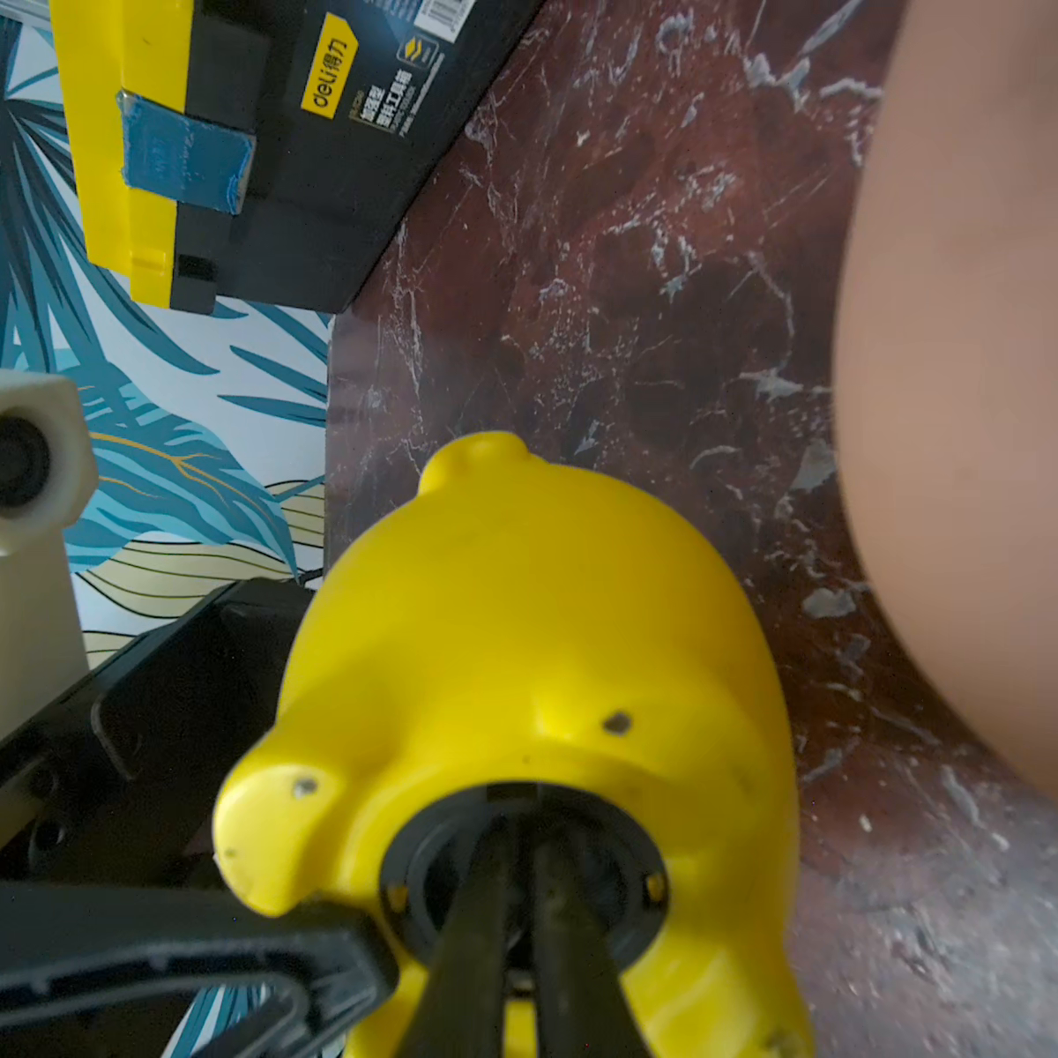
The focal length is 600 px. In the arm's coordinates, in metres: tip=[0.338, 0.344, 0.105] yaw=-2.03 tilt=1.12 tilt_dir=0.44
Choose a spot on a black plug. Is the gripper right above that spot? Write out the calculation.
Black plug: pixel (628, 844)
Spot straight below the gripper: (846, 778)
Offset right in the picture ≈ 0.020 m (as if seen from straight overhead; perspective puts the point's pixel left of the landing spot)
Offset up in the picture ≈ 0.008 m (as if seen from straight overhead; perspective puts the point's pixel below the landing spot)
Picture right, in the arm's axes = (cos(yaw), sin(yaw)) = (cos(-2.03), sin(-2.03)) = (-0.443, -0.896)
Picture up, in the arm's axes = (-sin(yaw), cos(yaw)) = (0.896, -0.443)
Move = offset right × picture right + offset up × picture up = 0.020 × (-0.443, -0.896) + 0.008 × (0.896, -0.443) = (-0.002, -0.021) m
Goal = tip + move = (0.338, 0.344) + (-0.002, -0.021) = (0.336, 0.323) m
Distance to move = √((-0.002)² + (-0.021)²) = 0.021 m
Lined up (within 0.02 m)? 0.021 ≥ 0.02, so no
